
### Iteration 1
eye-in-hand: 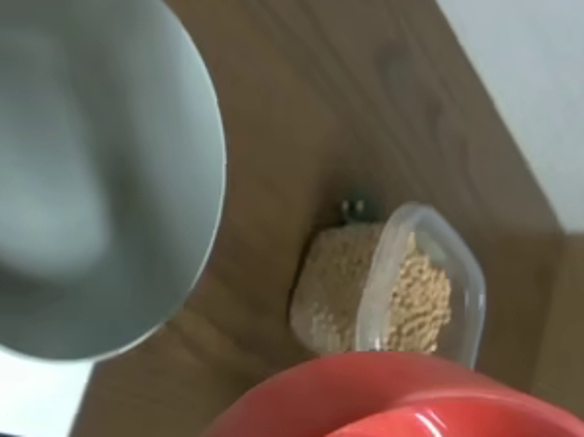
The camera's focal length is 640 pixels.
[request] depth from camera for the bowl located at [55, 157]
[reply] around 22.2 cm
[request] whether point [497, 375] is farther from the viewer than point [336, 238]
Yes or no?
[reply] yes
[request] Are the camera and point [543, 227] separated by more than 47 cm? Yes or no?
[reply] yes
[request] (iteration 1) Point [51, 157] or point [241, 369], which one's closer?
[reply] point [51, 157]

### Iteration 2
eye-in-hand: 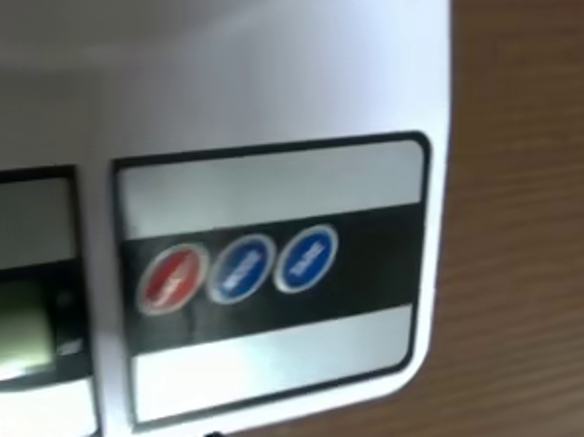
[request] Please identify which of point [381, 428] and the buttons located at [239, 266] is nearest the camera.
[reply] the buttons located at [239, 266]
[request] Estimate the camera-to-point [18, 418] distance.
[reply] around 11.1 cm
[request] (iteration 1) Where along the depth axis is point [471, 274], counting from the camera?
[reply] around 47.4 cm

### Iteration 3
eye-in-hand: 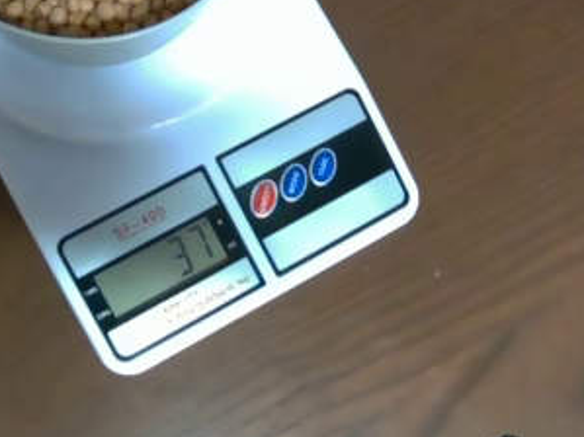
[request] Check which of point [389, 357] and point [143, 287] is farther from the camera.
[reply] point [389, 357]
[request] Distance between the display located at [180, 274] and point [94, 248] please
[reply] around 3.6 cm
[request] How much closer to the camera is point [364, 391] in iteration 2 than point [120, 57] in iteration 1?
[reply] 6.6 cm

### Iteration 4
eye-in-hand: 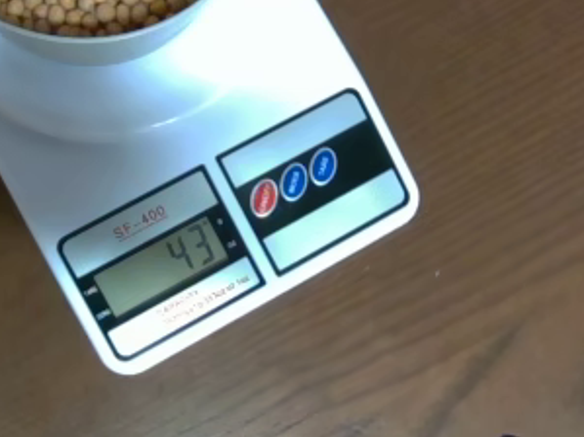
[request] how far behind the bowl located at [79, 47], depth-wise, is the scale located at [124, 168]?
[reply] around 4.4 cm
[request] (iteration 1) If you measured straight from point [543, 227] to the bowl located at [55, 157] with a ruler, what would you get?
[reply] around 75.9 cm
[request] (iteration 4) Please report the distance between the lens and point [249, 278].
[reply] around 26.0 cm
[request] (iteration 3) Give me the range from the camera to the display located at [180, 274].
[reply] around 25.2 cm
